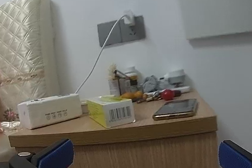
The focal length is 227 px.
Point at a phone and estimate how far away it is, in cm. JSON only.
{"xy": [176, 109], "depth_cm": 38.8}
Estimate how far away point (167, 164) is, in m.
0.36
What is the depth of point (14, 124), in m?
0.64
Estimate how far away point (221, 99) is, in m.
0.77
